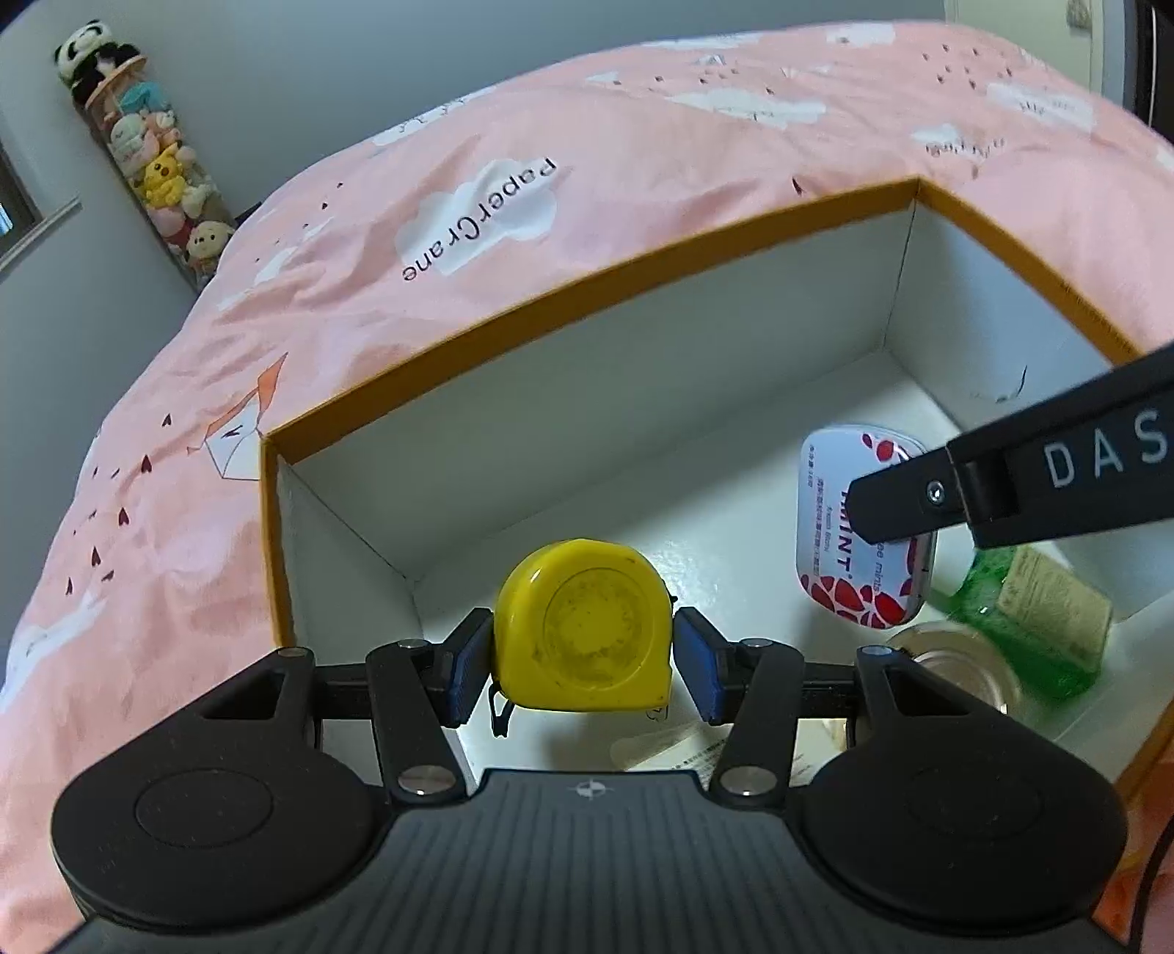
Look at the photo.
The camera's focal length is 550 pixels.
> the yellow tape measure how wide
[a] 21.9 centimetres [b] 47.7 centimetres [c] 4.6 centimetres [d] 10.1 centimetres
[c] 4.6 centimetres
> Roughly how far is the green bottle at [1043, 617] from the yellow tape measure at [584, 628] in the actual scene?
[a] 26.5 centimetres [b] 18.1 centimetres
[b] 18.1 centimetres
> I'd like to know which is nearer the camera: the pink bedspread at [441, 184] or the orange-edged box.
[a] the pink bedspread [b] the orange-edged box
[b] the orange-edged box
